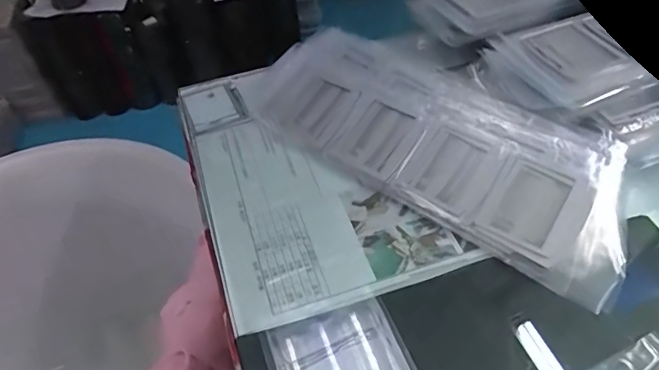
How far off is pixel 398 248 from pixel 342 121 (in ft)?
0.448

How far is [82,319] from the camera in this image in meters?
0.816

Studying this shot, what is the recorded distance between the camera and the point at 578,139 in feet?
1.255

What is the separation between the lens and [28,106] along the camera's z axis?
69.05 inches

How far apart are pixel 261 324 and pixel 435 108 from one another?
23.7 centimetres

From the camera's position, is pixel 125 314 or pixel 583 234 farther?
pixel 125 314

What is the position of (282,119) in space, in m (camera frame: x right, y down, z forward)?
(-0.045, -0.064, 0.467)

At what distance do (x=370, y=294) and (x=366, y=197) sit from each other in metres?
0.091

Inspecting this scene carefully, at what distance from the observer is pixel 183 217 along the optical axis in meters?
0.820

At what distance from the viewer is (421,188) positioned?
391 mm

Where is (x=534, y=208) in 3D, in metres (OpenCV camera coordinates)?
(0.152, 0.017, 0.357)

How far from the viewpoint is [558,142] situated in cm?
38.3

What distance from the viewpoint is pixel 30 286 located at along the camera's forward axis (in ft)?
2.445

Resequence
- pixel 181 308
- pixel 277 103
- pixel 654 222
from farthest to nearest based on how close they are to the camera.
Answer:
pixel 181 308 > pixel 277 103 > pixel 654 222

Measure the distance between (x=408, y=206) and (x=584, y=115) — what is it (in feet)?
0.549

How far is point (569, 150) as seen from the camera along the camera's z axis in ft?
1.235

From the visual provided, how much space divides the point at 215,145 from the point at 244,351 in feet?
0.666

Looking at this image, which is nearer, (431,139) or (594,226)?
(594,226)

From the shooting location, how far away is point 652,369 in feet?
0.961

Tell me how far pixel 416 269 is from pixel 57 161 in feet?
2.014

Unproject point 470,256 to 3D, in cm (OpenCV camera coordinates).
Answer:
(10.5, 5.4, 36.0)

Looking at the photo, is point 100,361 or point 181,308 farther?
point 100,361

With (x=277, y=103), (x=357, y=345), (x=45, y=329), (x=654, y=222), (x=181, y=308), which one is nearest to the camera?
(x=357, y=345)
